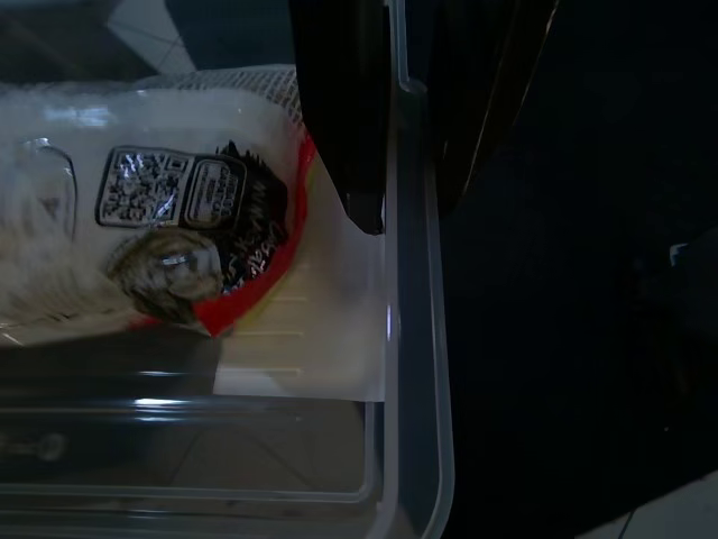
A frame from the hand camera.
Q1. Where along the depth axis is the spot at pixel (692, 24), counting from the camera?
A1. 853 millimeters

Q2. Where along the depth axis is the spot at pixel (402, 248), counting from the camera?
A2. 79 millimeters

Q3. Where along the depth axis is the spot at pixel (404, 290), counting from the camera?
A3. 79 millimeters

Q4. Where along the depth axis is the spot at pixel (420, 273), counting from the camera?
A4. 79 millimeters

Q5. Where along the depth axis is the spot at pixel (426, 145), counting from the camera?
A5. 86 millimeters

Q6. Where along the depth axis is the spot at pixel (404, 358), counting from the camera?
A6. 79 millimeters

